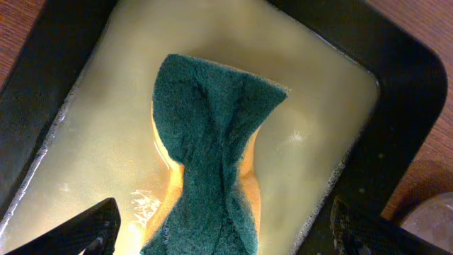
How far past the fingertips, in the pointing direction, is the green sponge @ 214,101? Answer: 36mm
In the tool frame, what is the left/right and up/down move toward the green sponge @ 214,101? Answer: left 5mm / up 34mm
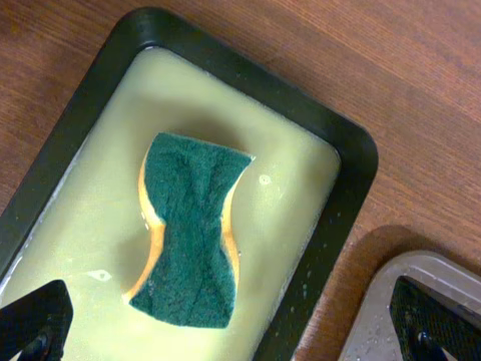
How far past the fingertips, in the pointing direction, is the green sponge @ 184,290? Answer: 80mm
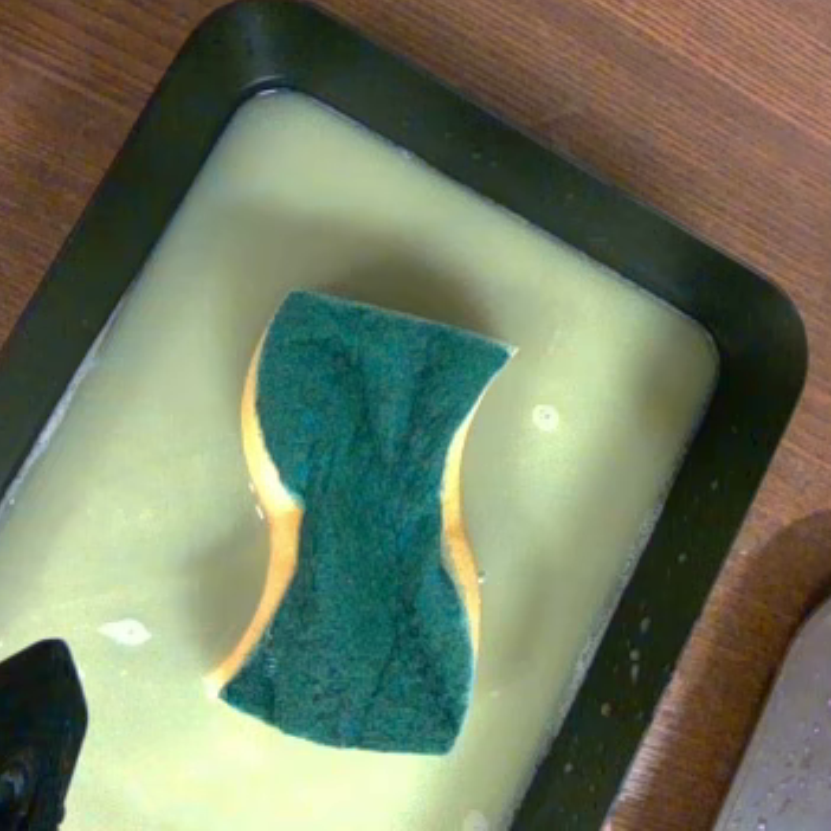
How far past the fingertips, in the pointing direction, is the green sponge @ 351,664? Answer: 80mm
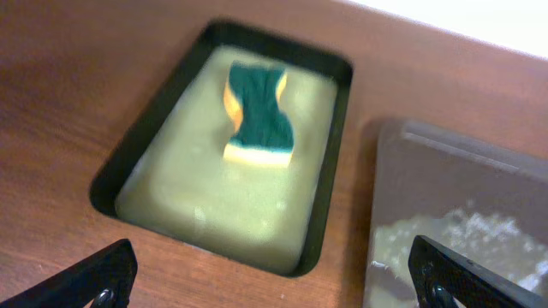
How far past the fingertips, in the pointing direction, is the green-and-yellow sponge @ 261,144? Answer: 175mm
